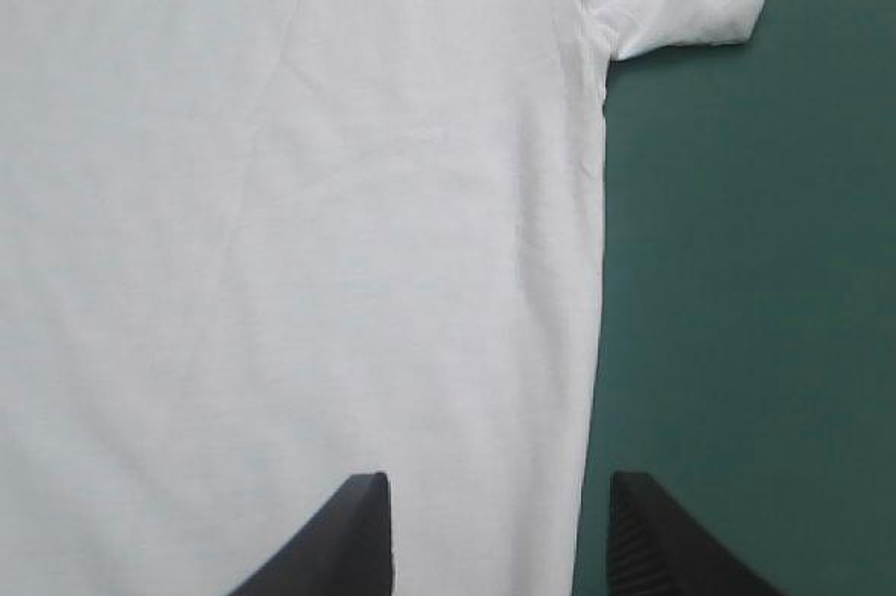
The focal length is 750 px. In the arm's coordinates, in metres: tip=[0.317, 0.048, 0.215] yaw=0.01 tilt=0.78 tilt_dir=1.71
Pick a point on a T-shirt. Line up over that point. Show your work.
T-shirt: at (301, 224)
Where the gripper would land: (539, 594)
Gap right in the image: about -0.096 m
Gap up in the image: about 0.144 m
Image right, in the arm's axes = (cos(yaw), sin(yaw)) = (cos(0.01), sin(0.01)) = (1.000, 0.010)
Image up, in the arm's axes = (-sin(yaw), cos(yaw)) = (-0.010, 1.000)
Move = gap right * image right + gap up * image up = -0.096 * (1.000, 0.010) + 0.144 * (-0.010, 1.000) = (-0.097, 0.143) m
Goal = tip + move = (0.317, 0.048) + (-0.097, 0.143) = (0.220, 0.191) m
Distance to move = sqrt((-0.097)^2 + 0.143^2) = 0.173 m
Already lined up (within 0.02 m)? 0.173 >= 0.02, so no
